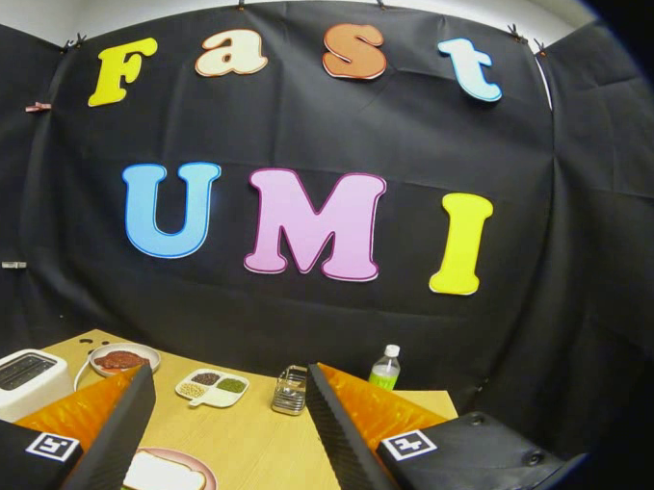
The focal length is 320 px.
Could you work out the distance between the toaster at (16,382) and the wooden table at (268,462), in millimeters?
449 mm
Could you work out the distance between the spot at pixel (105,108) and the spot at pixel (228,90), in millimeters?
475 mm
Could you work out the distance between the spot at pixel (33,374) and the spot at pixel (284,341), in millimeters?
621 mm
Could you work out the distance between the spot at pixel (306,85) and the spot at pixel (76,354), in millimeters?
1113 mm
